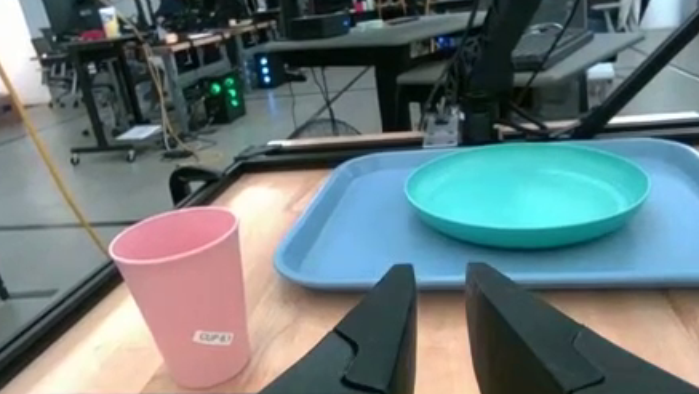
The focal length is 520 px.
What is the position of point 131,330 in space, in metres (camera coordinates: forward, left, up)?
(0.459, 0.186, -0.115)

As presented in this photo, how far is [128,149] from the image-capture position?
456.0cm

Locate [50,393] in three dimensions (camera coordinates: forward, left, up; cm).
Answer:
(39.5, 21.9, -14.4)

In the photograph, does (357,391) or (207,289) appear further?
(207,289)

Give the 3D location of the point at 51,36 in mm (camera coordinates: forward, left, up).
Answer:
(4308, 2388, 1298)

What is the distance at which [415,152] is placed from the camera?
0.73 metres

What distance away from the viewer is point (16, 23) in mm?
4830

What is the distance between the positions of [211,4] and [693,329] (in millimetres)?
4921

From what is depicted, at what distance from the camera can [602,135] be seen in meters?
0.73

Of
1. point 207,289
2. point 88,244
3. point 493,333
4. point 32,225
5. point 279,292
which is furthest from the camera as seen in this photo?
point 32,225

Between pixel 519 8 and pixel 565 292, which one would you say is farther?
pixel 519 8

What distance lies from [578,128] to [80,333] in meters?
0.65

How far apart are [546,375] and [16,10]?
19.288ft

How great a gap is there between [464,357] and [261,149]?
61.9 centimetres

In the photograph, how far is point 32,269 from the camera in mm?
2727

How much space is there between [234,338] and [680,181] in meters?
0.51

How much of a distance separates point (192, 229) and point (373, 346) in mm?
344

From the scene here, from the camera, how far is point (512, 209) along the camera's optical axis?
1.807 feet

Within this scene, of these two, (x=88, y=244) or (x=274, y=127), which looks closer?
(x=88, y=244)

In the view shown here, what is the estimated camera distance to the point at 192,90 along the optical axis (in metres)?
4.76

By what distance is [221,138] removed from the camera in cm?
445.8

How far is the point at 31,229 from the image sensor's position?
3235mm

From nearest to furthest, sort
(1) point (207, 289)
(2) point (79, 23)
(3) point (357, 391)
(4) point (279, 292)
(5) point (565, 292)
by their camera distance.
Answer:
1. (3) point (357, 391)
2. (1) point (207, 289)
3. (5) point (565, 292)
4. (4) point (279, 292)
5. (2) point (79, 23)
